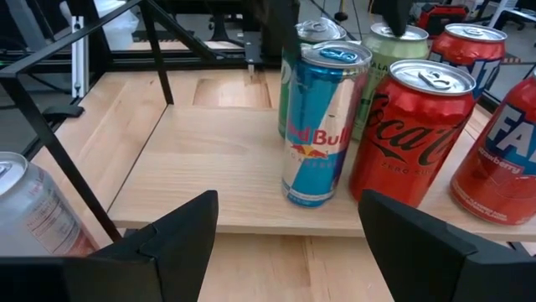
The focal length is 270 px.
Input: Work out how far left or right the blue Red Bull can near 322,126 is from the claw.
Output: 2.9 centimeters to the right
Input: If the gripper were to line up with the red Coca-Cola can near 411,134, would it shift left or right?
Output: Right
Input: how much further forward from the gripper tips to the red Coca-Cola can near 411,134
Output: Around 8.1 centimeters
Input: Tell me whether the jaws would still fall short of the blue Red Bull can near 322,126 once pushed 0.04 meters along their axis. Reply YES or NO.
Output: YES
